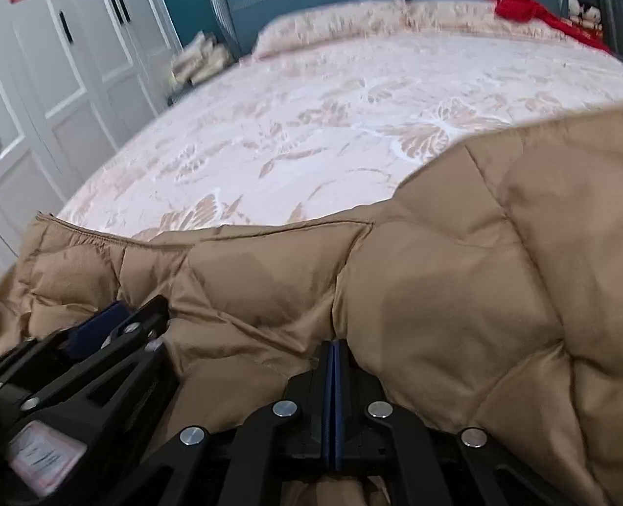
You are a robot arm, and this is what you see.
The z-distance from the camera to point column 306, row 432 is 67 mm.
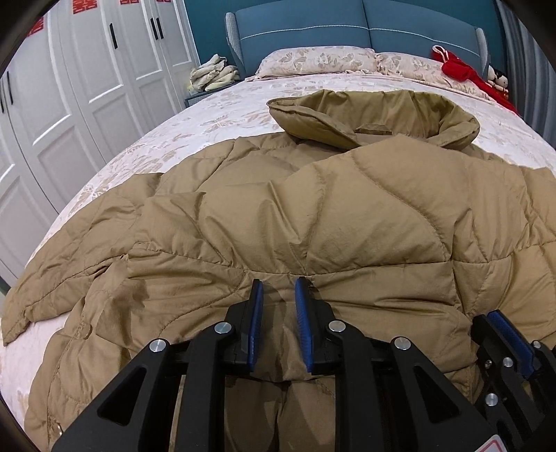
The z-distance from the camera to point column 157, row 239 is 120 mm.
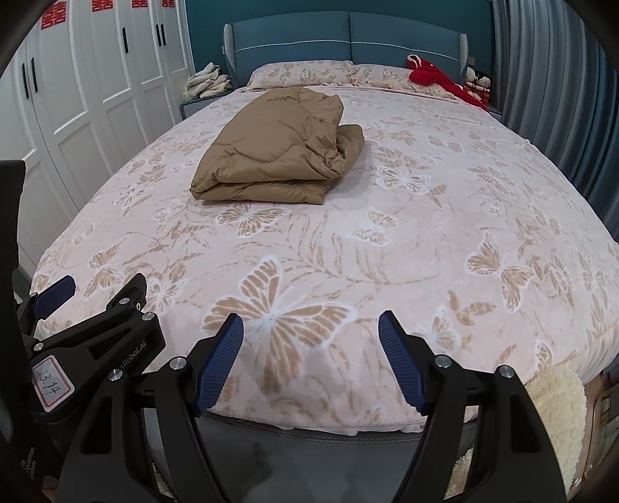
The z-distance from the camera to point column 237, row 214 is 362 mm.
